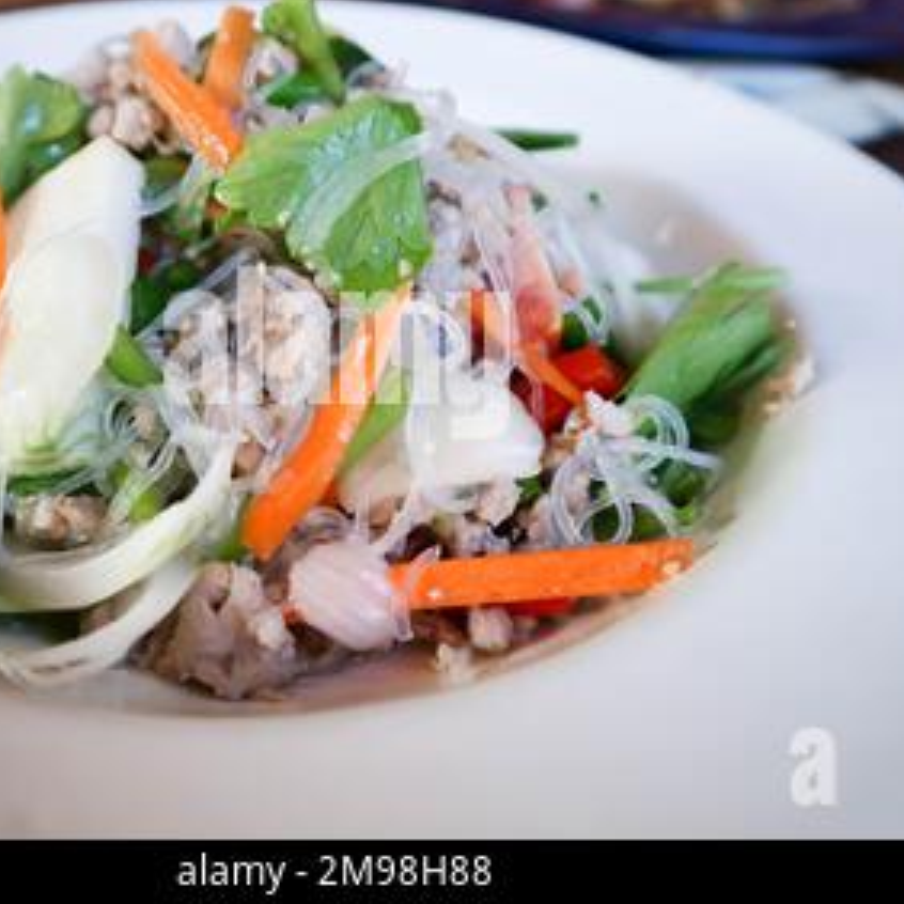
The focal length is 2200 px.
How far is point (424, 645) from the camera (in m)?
0.340
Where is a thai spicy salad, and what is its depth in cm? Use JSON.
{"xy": [251, 363], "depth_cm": 34.6}
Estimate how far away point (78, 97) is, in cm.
38.3
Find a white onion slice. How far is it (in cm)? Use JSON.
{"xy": [120, 556], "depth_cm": 33.1}
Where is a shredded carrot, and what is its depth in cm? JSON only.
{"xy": [540, 575], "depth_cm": 33.3}
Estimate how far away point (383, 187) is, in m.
0.344
